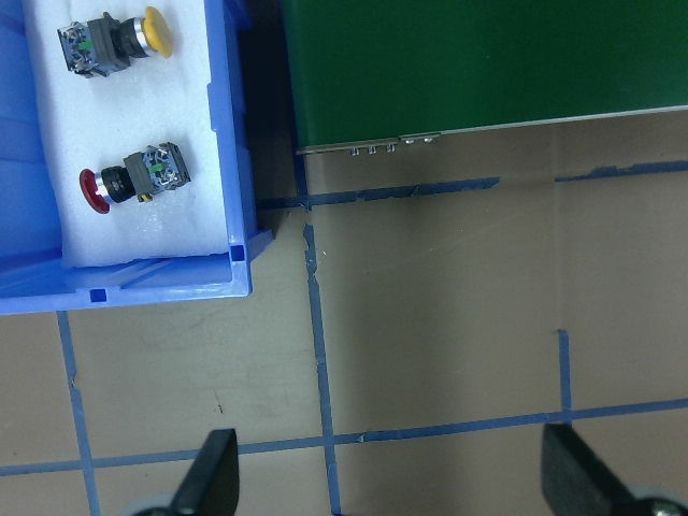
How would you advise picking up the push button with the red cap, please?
Grip its body gently from the sides.

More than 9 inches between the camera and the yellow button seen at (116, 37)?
Yes

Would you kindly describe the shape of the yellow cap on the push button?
It is round and mushroom-shaped, with a wide, domed top.

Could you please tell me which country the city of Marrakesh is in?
Morocco

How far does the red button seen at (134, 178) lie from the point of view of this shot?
15.8 inches

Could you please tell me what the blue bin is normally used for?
It is normally used for storing and carrying small parts.

